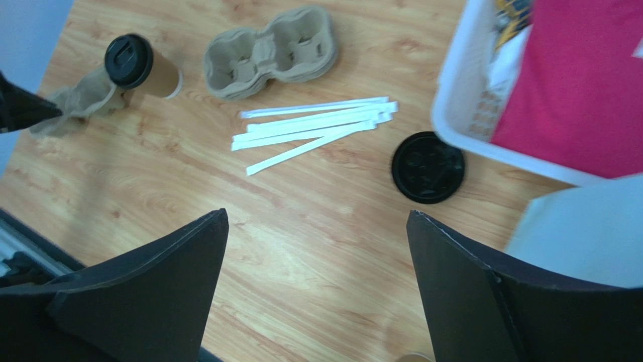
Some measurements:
The cup at pixel [139, 69] or the black lid at pixel [427, 169], which one's closer?
Answer: The black lid
the cup at pixel [139, 69], width
Measure in inches.
Answer: About 3.1 inches
